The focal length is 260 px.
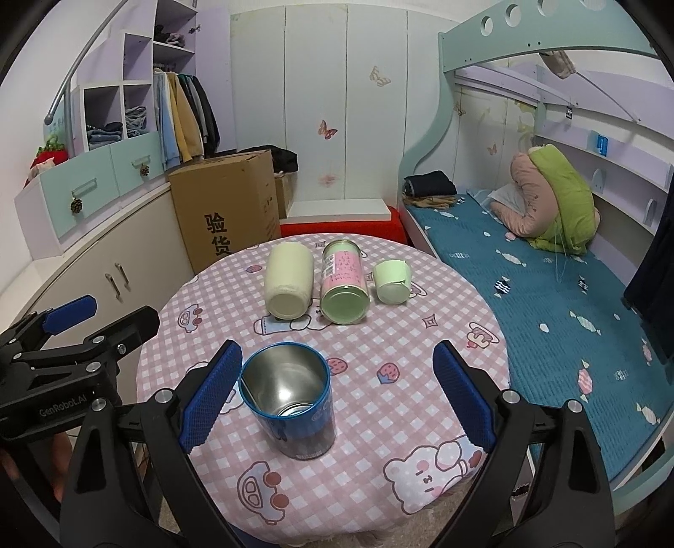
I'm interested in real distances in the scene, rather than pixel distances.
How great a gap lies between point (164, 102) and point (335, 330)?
1367 millimetres

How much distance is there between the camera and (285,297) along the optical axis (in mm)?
342

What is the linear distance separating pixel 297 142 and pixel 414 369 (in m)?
1.643

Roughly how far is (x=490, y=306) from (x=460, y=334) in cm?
57.9

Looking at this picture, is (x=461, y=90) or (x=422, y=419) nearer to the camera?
(x=422, y=419)

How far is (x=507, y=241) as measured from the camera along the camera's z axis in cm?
117.4

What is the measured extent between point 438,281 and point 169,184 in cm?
125.3

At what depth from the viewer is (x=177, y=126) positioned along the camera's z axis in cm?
98.0

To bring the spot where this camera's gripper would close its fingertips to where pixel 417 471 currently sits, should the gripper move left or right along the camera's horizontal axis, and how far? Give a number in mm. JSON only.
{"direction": "right", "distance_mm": 77}

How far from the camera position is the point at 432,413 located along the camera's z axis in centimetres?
24.0

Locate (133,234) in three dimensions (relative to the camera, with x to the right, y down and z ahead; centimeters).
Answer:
(-80.9, -14.6, 78.7)

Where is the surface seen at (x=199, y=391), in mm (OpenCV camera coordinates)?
(-47, 42, 73)

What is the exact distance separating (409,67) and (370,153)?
0.695 metres

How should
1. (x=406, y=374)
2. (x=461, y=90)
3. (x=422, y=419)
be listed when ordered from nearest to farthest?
1. (x=422, y=419)
2. (x=406, y=374)
3. (x=461, y=90)

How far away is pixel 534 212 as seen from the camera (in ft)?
3.510

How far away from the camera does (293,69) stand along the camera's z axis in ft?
4.166

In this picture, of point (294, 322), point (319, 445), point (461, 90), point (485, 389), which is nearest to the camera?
point (485, 389)

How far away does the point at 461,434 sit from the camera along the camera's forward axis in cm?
21.2

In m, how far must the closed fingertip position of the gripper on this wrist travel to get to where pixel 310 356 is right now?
0.068

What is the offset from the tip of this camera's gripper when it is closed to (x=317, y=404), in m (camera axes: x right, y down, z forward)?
(-0.014, 0.049, 0.021)

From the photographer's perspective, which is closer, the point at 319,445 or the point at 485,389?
the point at 485,389

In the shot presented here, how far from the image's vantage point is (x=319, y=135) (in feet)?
5.069

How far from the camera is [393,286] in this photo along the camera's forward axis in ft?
1.211

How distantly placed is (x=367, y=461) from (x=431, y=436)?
0.236 ft

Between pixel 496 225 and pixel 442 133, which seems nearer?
pixel 496 225

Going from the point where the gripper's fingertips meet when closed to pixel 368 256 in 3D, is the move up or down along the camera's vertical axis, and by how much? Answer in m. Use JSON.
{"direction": "up", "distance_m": 0.067}

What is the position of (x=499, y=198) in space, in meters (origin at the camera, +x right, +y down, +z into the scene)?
(1.033, -0.463, 1.374)
